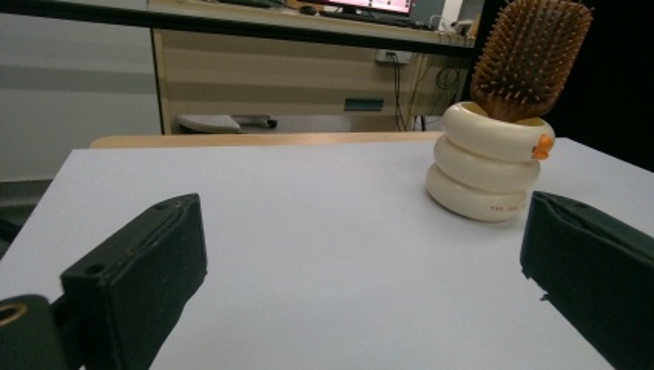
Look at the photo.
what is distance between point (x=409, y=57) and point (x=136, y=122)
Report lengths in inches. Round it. 48 inches
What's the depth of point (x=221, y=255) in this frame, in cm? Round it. 24 centimetres
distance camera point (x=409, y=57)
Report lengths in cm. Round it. 157 centimetres
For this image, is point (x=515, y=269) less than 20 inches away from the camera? yes
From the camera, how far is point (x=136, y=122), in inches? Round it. 50 inches
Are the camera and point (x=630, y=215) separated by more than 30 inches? no
